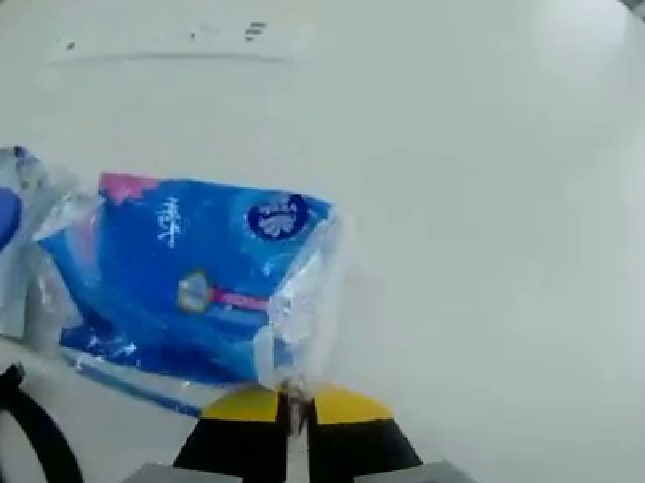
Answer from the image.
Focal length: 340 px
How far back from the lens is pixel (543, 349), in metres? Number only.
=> 0.145
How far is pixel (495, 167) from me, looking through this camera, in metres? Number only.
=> 0.183
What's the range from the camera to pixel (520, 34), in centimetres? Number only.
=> 24.6
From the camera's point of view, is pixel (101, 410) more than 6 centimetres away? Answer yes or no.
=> yes
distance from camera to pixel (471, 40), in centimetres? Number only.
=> 23.1
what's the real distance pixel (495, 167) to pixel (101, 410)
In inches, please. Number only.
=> 10.0
